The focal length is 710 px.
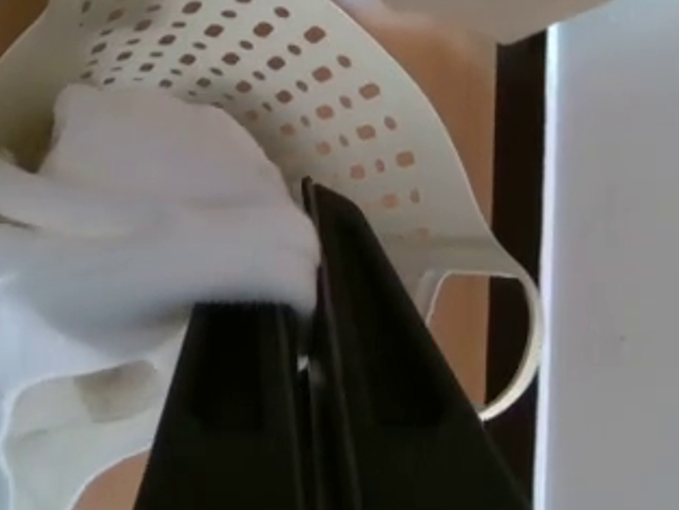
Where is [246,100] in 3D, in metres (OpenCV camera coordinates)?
(-0.097, -0.160, 0.724)

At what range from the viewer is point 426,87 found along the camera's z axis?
1054mm

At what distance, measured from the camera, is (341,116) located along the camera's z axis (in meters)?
0.69

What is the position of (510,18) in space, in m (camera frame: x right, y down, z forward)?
(0.238, -0.333, 1.027)

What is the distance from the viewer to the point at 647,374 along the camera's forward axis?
90.3cm

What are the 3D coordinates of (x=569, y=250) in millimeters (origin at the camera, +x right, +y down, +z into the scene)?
(309, -6, 1016)

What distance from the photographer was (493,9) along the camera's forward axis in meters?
1.01

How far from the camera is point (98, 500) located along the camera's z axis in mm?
757

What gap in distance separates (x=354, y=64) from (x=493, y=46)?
557mm

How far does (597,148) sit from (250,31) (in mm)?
553

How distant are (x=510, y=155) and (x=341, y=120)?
1.568 ft

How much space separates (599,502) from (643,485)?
0.07m

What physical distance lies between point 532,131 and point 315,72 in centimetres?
50.0

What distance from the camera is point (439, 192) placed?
0.65 meters

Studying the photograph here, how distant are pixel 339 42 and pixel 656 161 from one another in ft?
1.60

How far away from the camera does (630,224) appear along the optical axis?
0.94m

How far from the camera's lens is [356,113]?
2.213 feet

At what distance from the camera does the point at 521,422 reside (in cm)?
105.3
